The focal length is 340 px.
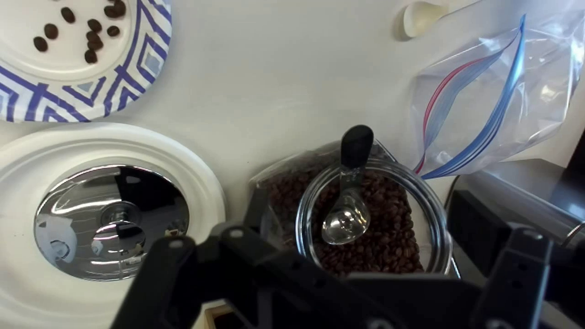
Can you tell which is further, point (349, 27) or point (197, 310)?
point (349, 27)

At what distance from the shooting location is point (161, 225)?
1.100 ft

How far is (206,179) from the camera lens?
0.333 m

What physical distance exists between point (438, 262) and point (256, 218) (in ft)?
0.680

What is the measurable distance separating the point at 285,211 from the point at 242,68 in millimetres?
141

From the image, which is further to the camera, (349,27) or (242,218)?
(242,218)

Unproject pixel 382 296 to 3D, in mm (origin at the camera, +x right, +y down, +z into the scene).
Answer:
(23, 34, 88)

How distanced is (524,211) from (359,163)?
1.092 ft

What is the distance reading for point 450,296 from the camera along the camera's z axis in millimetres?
88

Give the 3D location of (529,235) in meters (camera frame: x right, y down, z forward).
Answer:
(0.080, 0.024, 0.114)

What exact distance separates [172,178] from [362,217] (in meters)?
0.184

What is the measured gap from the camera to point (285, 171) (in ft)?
0.997

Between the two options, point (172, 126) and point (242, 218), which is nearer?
point (172, 126)

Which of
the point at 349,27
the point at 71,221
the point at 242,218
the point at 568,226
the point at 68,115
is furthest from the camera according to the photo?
the point at 568,226

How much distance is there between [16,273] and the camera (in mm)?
300

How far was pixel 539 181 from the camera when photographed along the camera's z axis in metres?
0.521

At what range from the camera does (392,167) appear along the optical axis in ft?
0.948

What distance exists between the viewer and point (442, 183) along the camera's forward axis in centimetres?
52.6

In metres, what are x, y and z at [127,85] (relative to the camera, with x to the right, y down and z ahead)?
(-0.125, -0.060, 0.251)

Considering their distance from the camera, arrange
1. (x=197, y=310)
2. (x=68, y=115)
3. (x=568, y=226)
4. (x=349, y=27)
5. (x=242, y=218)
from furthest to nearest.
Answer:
(x=568, y=226)
(x=242, y=218)
(x=349, y=27)
(x=68, y=115)
(x=197, y=310)

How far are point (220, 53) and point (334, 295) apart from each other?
0.272 m

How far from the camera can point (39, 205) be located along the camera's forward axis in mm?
286

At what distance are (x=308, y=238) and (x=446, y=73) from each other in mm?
267
